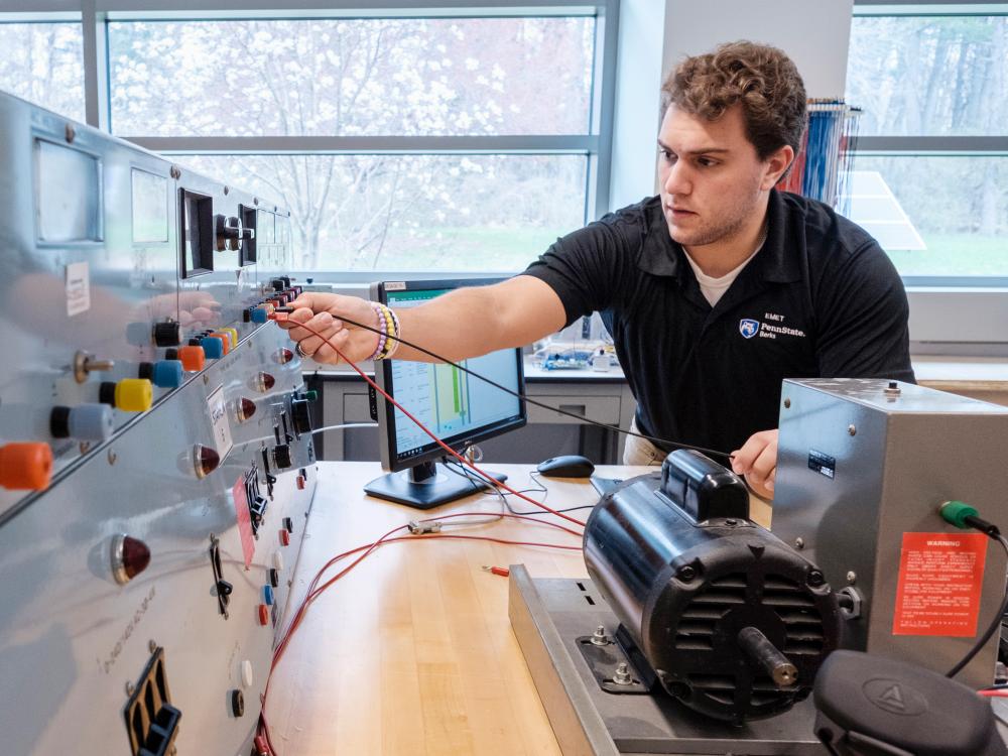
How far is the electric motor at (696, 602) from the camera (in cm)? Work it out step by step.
Endpoints: (631, 478), (787, 710)
Physical size: about 25.3 cm
Size in pixels = sqrt((787 - 631)^2 + (710 - 478)^2) = 280 px
Focal length: about 770 px
Distance from the camera = focal length * physical size / size in pixels = 770 * 25.3 / 280 = 69.6 cm
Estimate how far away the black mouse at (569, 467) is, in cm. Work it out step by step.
Endpoints: (537, 467), (594, 467)
Physical size: about 12.8 cm
Size in pixels = 594 - 537 = 57 px
Distance from the camera = focal length * physical size / size in pixels = 770 * 12.8 / 57 = 172.9 cm
